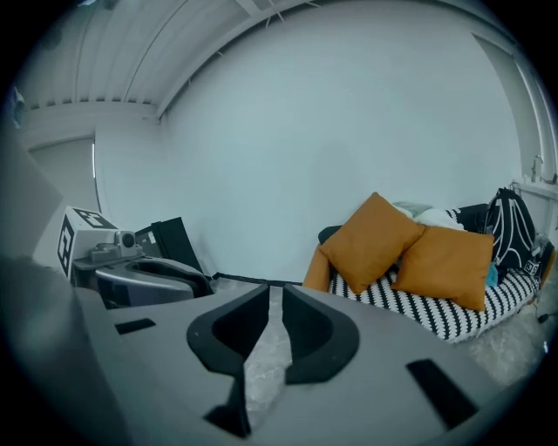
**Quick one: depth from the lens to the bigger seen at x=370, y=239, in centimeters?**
62.8 centimeters

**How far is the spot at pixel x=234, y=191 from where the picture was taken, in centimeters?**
118.1 centimeters

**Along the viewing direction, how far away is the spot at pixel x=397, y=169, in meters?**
0.640 meters

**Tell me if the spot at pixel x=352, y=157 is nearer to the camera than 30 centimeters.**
Nope

